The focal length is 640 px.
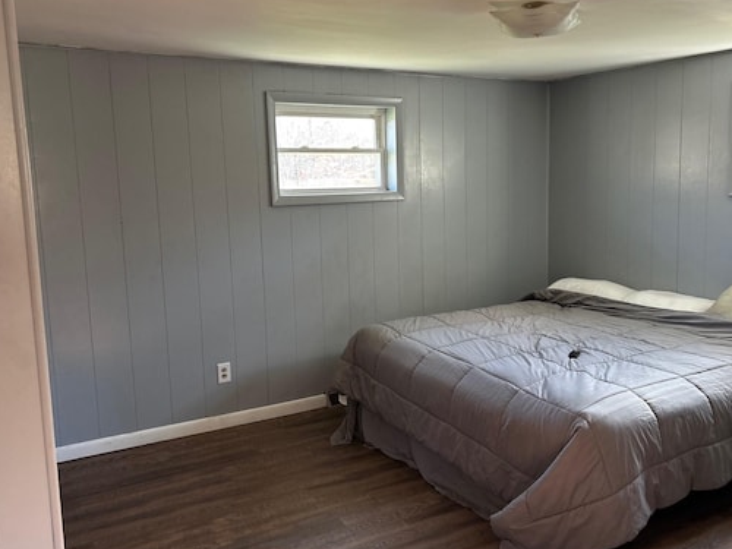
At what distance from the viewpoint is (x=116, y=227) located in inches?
135

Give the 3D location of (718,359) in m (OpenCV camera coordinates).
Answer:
(1.57, 0.38, 2.78)

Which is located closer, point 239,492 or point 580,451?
point 580,451

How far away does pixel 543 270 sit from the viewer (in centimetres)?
493

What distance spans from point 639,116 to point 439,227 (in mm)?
1483

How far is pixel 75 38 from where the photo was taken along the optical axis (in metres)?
3.02

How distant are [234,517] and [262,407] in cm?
115

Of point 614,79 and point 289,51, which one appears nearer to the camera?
point 289,51

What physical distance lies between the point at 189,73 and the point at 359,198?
1239 millimetres

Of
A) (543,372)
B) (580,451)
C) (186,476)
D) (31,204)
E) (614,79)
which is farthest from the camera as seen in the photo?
(614,79)

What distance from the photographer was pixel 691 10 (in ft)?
8.44

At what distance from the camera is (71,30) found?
9.34 ft

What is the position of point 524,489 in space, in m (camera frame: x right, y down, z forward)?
(0.60, 0.81, 2.41)

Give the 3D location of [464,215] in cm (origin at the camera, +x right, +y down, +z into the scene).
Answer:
(71, -42, 451)

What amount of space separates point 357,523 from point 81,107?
2.43 meters

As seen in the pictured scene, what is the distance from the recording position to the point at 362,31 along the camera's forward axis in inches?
113

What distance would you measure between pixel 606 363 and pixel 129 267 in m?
2.48

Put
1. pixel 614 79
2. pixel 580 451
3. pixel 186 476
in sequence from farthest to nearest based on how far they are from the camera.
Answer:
pixel 614 79 > pixel 186 476 > pixel 580 451

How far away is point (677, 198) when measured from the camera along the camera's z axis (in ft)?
12.7

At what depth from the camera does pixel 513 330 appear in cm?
349

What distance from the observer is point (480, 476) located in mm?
2591

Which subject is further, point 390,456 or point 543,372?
point 390,456

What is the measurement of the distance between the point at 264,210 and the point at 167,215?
55cm
